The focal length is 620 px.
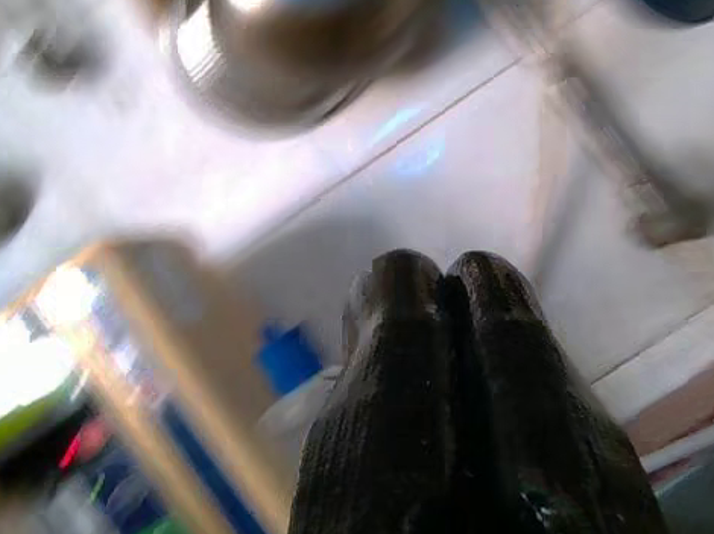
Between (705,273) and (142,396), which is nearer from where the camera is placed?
(142,396)

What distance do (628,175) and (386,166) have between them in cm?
18.6

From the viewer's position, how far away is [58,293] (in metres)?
0.315

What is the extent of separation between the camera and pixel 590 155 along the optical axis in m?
0.452

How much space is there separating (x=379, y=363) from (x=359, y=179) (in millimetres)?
431

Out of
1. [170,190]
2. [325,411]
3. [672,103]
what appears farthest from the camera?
[170,190]

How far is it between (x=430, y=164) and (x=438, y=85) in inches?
2.56

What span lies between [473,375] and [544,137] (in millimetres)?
430

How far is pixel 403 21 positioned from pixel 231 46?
11.6 cm

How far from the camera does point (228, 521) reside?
1.002ft

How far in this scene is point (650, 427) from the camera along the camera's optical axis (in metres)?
0.429

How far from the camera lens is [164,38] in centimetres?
51.9

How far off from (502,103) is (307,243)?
7.51 inches

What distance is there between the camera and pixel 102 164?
0.531m

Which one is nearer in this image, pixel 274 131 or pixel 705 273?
pixel 705 273

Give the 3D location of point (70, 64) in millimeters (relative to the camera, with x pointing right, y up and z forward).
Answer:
(-245, 174, 533)

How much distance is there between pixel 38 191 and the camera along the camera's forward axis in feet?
1.772

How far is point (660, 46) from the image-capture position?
0.449m

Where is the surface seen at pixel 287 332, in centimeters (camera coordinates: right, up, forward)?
(-3.5, -3.3, 31.4)

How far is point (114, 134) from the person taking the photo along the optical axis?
20.80 inches

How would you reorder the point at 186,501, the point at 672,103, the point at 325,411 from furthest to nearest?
the point at 672,103 > the point at 186,501 > the point at 325,411

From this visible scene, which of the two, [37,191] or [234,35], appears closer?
[234,35]

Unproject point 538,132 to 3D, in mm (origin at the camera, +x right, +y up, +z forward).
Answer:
(142, 105, 465)
